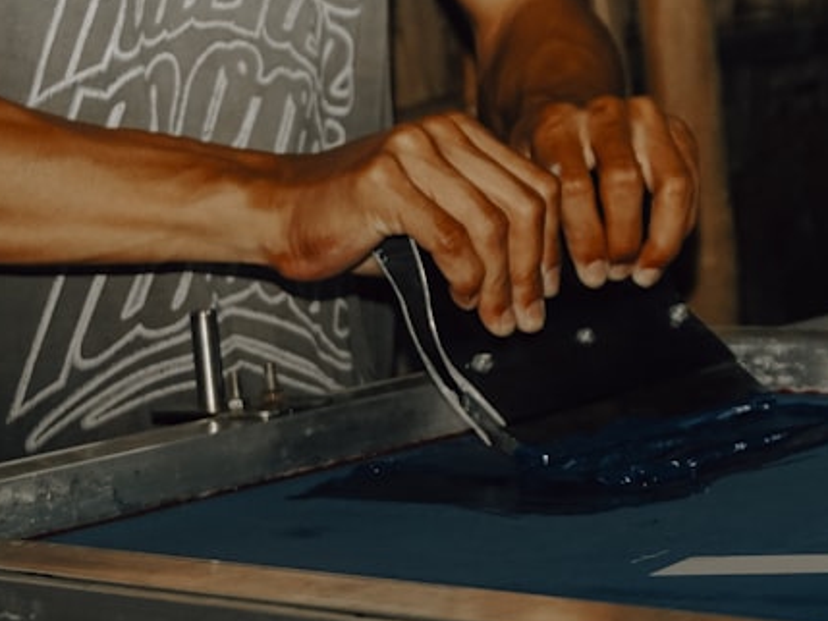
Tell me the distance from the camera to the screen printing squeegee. Roughly 4.3ft.
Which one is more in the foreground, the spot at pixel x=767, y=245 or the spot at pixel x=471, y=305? The spot at pixel x=471, y=305.
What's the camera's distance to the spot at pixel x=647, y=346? Roughly 4.4ft.
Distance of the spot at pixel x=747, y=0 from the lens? Roughly 7.7ft.
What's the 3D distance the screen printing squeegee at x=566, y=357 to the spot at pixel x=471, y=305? Roughly 0.2ft.
